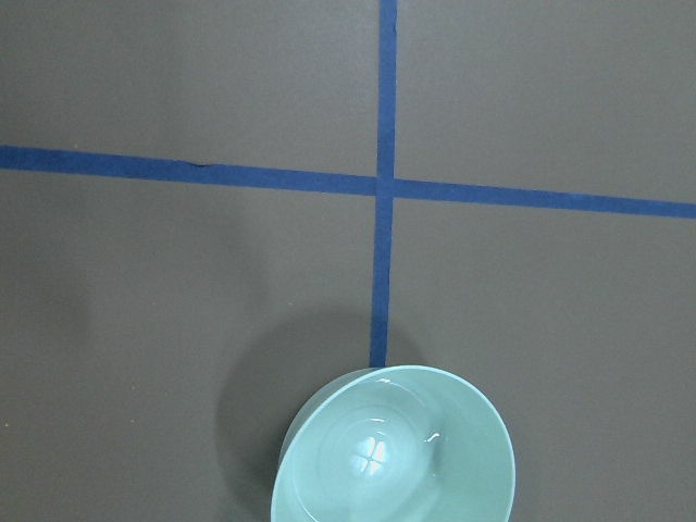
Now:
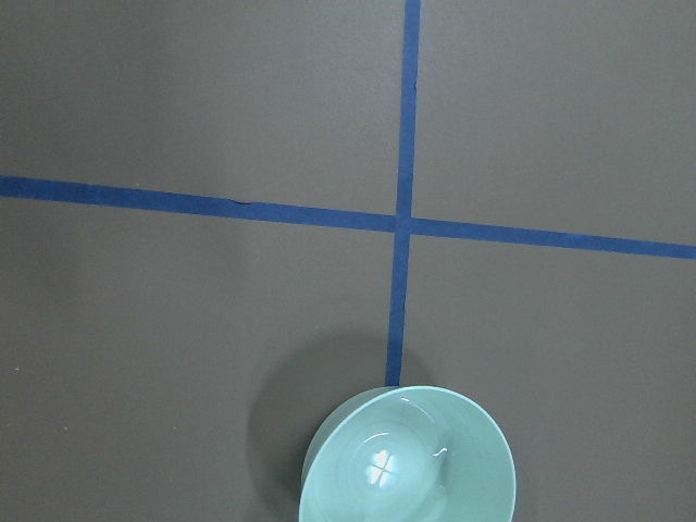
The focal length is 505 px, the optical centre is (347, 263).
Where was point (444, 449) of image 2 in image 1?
[436, 434]
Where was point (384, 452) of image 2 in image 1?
[370, 440]
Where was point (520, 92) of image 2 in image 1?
[514, 35]
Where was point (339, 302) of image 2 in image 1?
[315, 276]
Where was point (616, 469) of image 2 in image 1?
[623, 448]
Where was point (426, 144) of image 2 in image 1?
[409, 94]
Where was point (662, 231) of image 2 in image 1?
[672, 189]
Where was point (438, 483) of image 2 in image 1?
[431, 471]
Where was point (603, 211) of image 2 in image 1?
[607, 168]
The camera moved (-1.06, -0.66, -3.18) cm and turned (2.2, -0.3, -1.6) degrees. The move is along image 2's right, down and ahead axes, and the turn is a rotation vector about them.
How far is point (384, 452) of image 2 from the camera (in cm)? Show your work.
Match in image 1: (370, 440)
Lens distortion: small
Corrected for the turn = (370, 440) rotated by (-2.2, 0.3, 1.6) degrees = (368, 463)
Disparity in x = 368 - 384 = -16 px
Pixels from centre = 368 - 347 = 21 px
Depth = (focal length * move right - pixels from centre * move ahead) / disparity = (505 * (-1.06) - 21 * (-3.18)) / (-16) = (-535.3 - (-66.78)) / (-16) = -468.52 / (-16) = 29.3 cm
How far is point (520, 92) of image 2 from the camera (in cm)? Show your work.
Match in image 1: (514, 35)
Lens distortion: small
Corrected for the turn = (514, 35) rotated by (-2.2, 0.3, 1.6) degrees = (520, 62)
Disparity in y = 62 - 92 = -30 px
Pixels from centre = 62 - 263 = -201 px
Depth = (focal length * move down - pixels from centre * move ahead) / disparity = (505 * (-0.66) - (-201) * (-3.18)) / (-30) = (-333.3 - 639.18) / (-30) = -972.48 / (-30) = 32.4 cm
